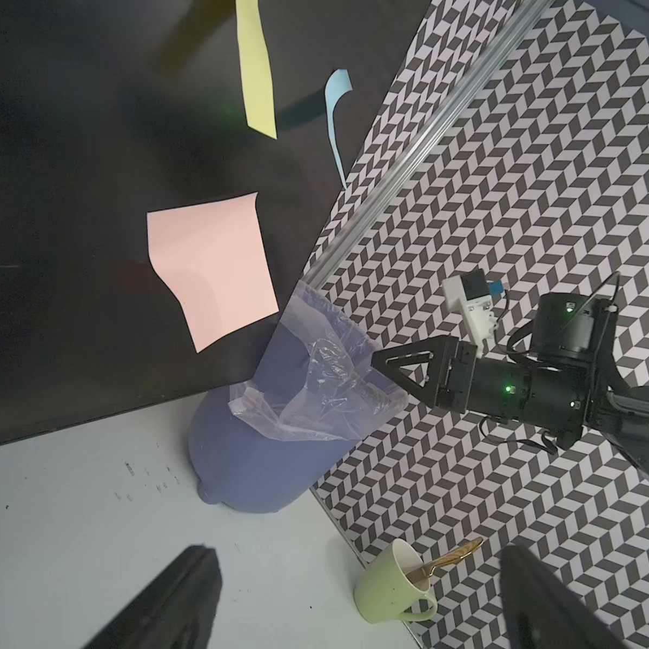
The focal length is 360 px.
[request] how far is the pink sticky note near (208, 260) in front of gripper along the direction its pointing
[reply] ~152 millimeters
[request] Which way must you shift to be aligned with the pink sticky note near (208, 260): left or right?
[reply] left
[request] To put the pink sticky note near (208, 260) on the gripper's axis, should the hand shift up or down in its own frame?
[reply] up
